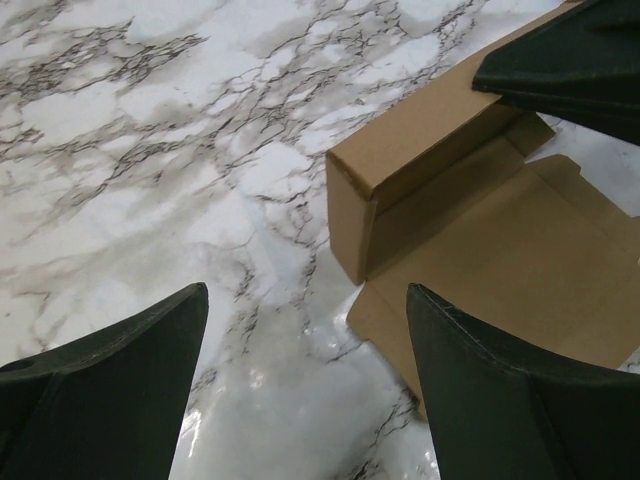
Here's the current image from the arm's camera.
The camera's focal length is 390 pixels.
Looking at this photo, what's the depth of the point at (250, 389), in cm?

18.2 cm

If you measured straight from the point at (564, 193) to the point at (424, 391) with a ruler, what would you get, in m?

0.164 m

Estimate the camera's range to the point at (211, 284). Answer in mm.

201 mm

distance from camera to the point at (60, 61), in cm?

25.8 cm

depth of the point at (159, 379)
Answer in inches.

4.2 in

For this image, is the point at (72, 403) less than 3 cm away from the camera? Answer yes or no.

No

